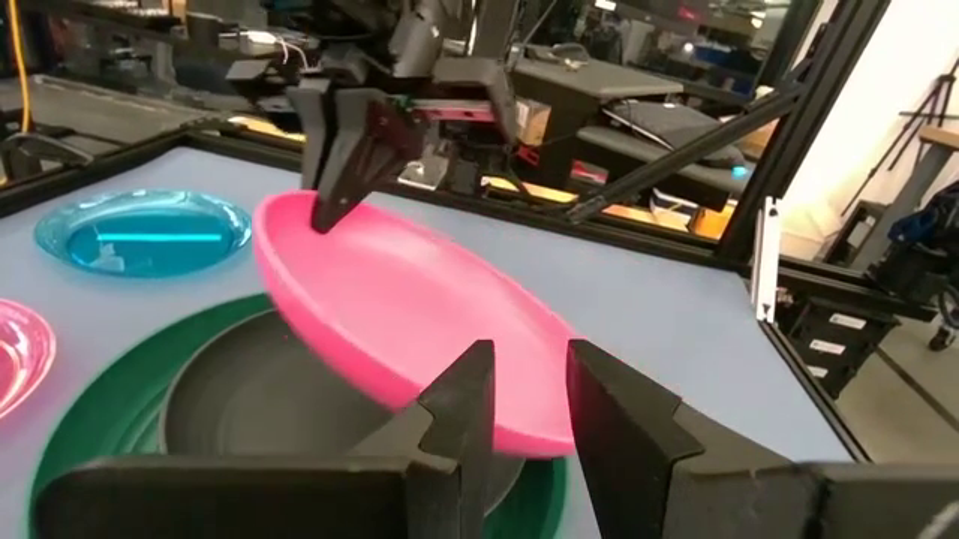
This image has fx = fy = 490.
How much further along its pointing direction must the tool tip go to reach the level of the grey plate at pixel [256, 404]? Use a full sentence.
=> Ignoring sideways offset, the grey plate at pixel [256, 404] is ahead of the fingertips along the tool axis by 12.9 centimeters.
The grey plate at pixel [256, 404], left of the hand or right of it? Use a full sentence.
=> To reach the grey plate at pixel [256, 404], the hand has to go left.
How far is the grey plate at pixel [256, 404] from the tool's pointing line, up or down, in the wrist camera image? Use a full sentence.
=> In the eye-in-hand camera, the up/down gap between the gripper's aim and the grey plate at pixel [256, 404] is 10.4 centimeters down.
